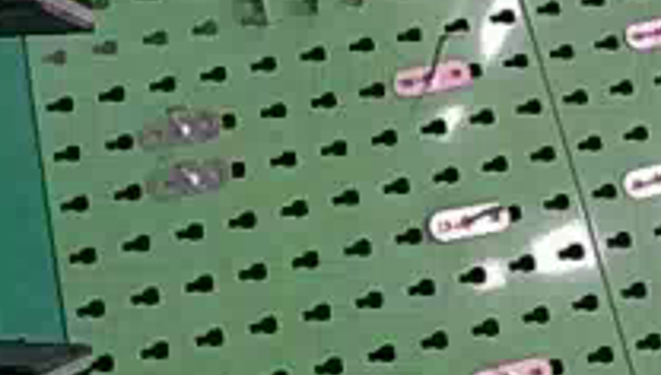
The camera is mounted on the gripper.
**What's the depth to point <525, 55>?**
around 726 millimetres

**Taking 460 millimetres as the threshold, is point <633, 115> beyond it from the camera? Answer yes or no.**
yes

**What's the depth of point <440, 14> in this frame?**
around 735 millimetres

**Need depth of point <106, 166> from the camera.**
around 702 millimetres

